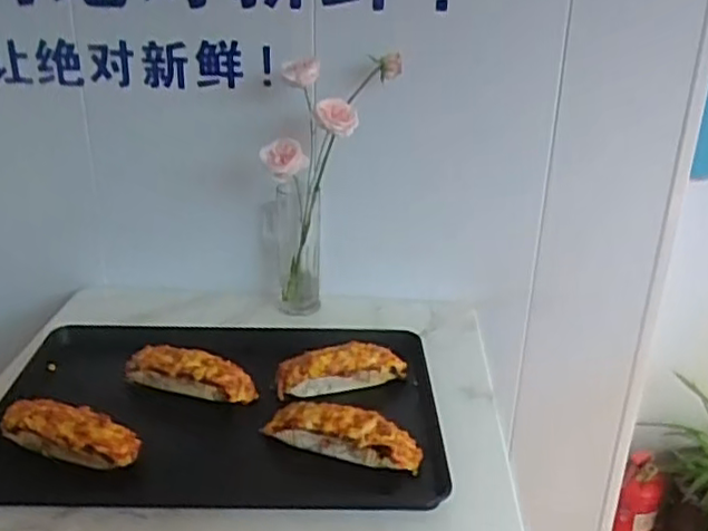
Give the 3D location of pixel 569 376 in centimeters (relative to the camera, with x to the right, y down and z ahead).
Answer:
(40.5, 20.9, 138.4)

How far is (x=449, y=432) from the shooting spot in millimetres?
1389

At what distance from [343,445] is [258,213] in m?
0.538

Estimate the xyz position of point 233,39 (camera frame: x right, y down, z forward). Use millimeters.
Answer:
(-211, -394, 1263)

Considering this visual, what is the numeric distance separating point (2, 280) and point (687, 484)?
146.1 centimetres

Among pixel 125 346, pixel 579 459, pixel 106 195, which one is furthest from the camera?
pixel 579 459

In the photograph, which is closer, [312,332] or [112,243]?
[312,332]

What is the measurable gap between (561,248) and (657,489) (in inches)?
28.65

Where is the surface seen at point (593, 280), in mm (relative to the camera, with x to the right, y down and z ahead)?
(415, 26, 1273)

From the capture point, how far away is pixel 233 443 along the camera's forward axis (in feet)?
3.450

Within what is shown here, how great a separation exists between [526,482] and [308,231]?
2.248ft

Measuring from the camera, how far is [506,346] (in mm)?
1412

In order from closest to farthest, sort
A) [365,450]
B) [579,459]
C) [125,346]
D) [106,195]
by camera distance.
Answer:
[365,450] → [125,346] → [106,195] → [579,459]

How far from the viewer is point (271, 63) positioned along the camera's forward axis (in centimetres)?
125.5

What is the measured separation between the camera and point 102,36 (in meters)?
1.240

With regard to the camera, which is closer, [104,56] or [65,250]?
[104,56]

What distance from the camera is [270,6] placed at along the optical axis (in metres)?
1.248

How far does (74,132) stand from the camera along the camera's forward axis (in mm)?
1276

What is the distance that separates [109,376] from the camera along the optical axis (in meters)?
1.129

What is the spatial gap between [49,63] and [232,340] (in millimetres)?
581

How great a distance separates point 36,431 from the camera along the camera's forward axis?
0.913 metres

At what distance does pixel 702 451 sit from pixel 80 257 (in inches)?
54.15

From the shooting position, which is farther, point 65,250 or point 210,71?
point 65,250
